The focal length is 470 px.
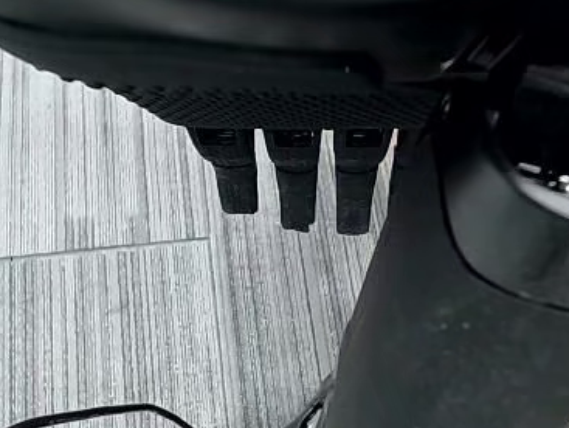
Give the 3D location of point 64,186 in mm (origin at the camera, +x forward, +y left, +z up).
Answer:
(655, 283, 36)

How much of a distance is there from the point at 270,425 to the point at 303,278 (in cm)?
17.9

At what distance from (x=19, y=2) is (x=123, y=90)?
0.053 ft

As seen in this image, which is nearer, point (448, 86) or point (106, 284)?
point (448, 86)

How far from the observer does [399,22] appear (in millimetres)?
51

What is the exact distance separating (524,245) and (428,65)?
24 millimetres

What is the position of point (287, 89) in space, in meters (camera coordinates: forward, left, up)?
(0.065, -0.001, 0.017)

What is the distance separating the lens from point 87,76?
2.67 inches

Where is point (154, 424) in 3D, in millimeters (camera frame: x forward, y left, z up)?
(566, 147, -241)

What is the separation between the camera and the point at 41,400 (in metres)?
0.573

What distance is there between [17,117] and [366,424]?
728 mm

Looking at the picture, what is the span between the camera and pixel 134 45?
0.059 meters

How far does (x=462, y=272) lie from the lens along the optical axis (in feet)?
0.188

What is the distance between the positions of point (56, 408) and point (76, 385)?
3.0 cm

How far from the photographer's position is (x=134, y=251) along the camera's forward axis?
62.9 cm

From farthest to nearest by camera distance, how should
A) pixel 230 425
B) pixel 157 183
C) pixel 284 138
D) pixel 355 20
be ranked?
pixel 157 183, pixel 230 425, pixel 284 138, pixel 355 20

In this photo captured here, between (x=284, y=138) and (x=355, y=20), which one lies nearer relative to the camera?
(x=355, y=20)

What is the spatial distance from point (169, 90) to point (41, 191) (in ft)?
2.122

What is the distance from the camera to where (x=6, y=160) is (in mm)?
665

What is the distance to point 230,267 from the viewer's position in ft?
2.046

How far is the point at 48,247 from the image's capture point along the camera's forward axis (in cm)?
62.9

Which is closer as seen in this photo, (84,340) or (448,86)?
(448,86)

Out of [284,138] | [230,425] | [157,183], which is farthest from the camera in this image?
[157,183]
